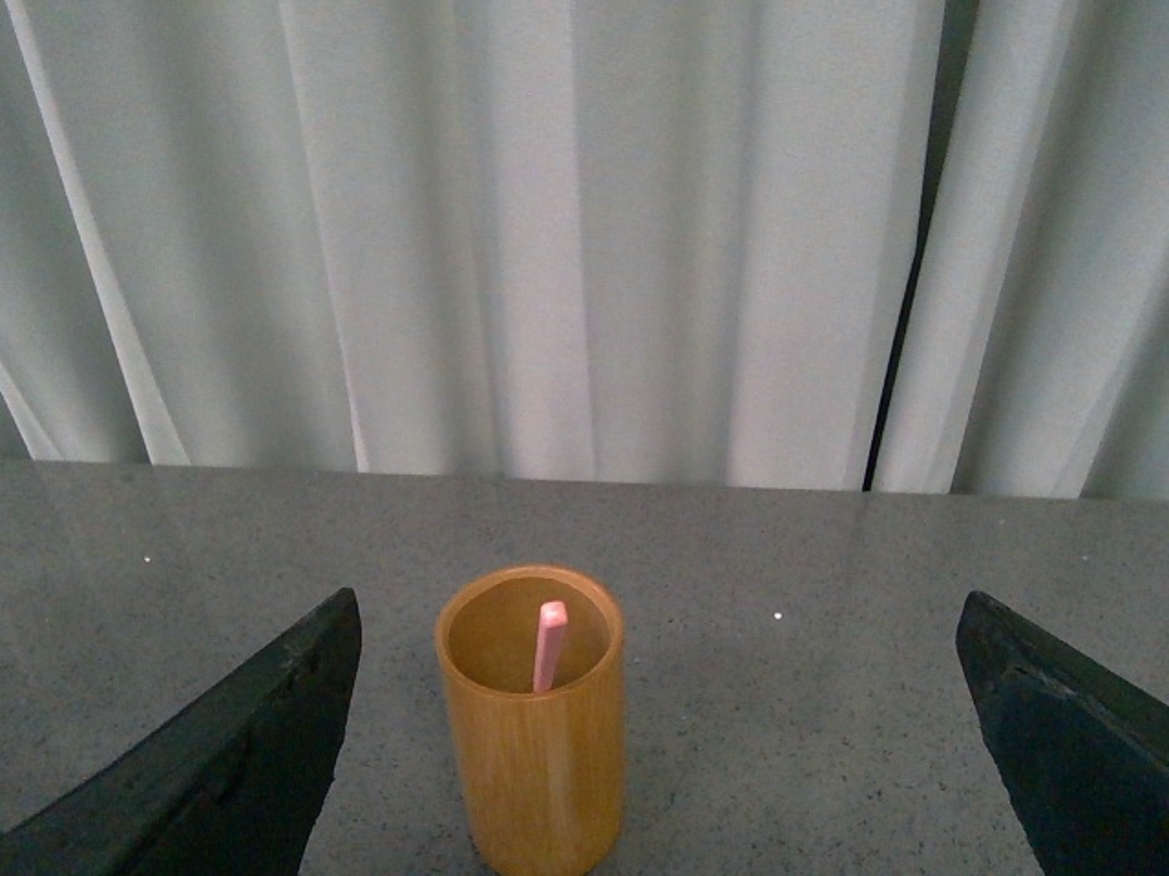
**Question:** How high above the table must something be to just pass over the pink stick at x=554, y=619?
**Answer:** It reaches 200 mm.

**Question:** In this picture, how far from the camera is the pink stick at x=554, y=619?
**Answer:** That's 211 mm.

